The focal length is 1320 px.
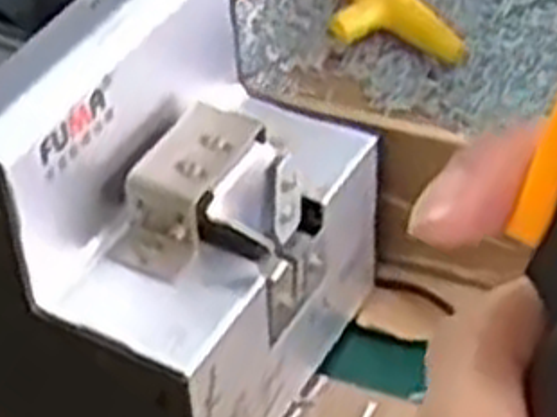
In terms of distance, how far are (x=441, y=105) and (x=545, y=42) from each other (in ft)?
0.177

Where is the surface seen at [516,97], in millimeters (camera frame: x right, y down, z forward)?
(102, -48, 576)

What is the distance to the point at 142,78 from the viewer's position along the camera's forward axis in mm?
452

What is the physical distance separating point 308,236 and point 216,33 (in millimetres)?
80

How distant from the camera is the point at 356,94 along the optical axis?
590 mm

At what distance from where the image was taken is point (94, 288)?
409mm

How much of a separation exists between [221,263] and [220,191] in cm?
2.2

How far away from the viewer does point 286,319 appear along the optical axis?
43.1cm

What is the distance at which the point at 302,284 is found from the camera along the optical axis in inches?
17.11

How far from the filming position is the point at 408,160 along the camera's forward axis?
0.484 metres

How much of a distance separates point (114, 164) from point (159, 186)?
2.5 cm

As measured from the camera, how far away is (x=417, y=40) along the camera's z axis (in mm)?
602

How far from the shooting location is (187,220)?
408 millimetres

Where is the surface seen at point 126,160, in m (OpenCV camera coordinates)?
(-0.050, -0.016, 0.430)

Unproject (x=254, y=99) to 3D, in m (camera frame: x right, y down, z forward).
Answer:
(-0.009, -0.039, 0.472)

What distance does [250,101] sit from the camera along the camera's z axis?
0.472 meters
